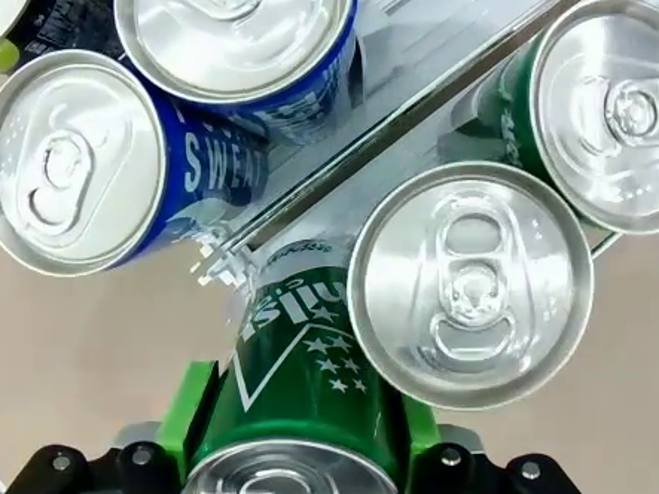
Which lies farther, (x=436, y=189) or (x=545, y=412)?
(x=545, y=412)

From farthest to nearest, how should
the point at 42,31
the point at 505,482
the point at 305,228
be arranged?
the point at 305,228
the point at 42,31
the point at 505,482

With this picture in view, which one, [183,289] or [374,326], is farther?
[183,289]

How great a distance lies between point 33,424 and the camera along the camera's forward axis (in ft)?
0.91

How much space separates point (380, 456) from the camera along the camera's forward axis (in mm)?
101

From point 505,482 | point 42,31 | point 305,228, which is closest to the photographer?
point 505,482

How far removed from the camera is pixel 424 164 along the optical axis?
24.0 centimetres

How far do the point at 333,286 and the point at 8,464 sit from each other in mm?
270

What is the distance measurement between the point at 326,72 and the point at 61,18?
9.0 centimetres

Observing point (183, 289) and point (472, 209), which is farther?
point (183, 289)

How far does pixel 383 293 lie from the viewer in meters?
0.11

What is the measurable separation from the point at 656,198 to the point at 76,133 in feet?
0.42

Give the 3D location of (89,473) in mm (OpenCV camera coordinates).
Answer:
(-49, 47, 96)

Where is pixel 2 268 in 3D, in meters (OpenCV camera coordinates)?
(-0.185, 0.013, 0.264)

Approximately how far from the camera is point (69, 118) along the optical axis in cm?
10.6

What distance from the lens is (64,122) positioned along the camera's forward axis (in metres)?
0.11

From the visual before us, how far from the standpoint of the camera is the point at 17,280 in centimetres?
26.5

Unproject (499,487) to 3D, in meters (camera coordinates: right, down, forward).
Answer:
(0.035, 0.049, 0.098)

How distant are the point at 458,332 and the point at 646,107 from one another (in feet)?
0.21

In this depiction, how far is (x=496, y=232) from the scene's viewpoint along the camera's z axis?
0.10 meters

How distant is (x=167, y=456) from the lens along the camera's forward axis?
0.336 ft

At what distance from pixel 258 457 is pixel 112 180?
0.212 feet

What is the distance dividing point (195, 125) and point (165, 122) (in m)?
0.02
